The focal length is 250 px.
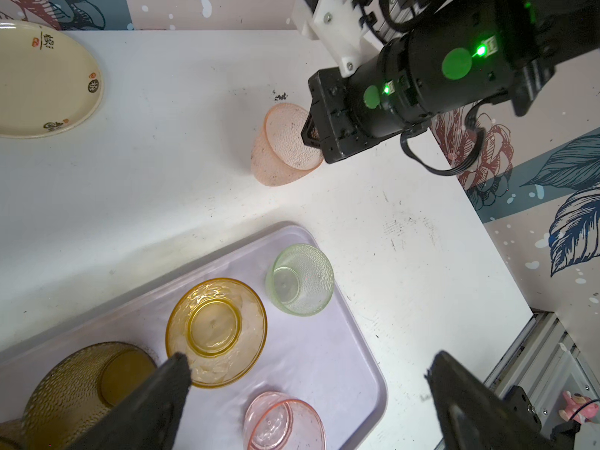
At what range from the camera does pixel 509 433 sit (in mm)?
60

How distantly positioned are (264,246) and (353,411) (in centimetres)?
23.4

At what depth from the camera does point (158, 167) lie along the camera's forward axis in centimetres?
33.7

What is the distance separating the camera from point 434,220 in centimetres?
49.0

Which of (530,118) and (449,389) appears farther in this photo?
(530,118)

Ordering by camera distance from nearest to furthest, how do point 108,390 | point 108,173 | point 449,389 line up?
point 449,389 → point 108,390 → point 108,173

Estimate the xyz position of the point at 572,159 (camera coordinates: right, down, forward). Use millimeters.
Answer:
(484, -108, 428)

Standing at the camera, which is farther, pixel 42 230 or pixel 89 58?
pixel 89 58

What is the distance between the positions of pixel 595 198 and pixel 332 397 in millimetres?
544

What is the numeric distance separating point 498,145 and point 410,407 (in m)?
0.51

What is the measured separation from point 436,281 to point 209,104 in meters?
0.47

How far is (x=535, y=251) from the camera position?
52.8 centimetres

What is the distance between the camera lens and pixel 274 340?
1.065ft

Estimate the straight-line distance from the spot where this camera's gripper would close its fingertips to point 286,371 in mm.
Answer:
255

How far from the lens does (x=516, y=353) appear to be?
0.47m

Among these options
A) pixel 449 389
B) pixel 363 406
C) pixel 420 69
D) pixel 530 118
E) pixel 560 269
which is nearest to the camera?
pixel 449 389

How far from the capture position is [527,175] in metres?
0.49

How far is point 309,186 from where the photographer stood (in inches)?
16.19

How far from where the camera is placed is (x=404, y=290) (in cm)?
41.8

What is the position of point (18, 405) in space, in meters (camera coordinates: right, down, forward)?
(-0.246, 0.148, 0.233)

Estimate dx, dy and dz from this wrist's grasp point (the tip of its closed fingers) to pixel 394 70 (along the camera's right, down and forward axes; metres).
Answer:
(0.060, -0.145, 0.068)

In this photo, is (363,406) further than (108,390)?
Yes

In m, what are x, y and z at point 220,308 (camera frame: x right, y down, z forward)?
(-0.095, 0.094, 0.311)

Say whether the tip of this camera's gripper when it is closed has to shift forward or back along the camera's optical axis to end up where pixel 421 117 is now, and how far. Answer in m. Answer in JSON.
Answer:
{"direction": "forward", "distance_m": 0.077}

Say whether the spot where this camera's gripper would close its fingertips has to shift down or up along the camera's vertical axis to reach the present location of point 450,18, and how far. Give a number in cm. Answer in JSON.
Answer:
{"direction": "up", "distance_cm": 15.6}

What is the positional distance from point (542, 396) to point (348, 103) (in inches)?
24.09

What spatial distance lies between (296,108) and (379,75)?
119mm
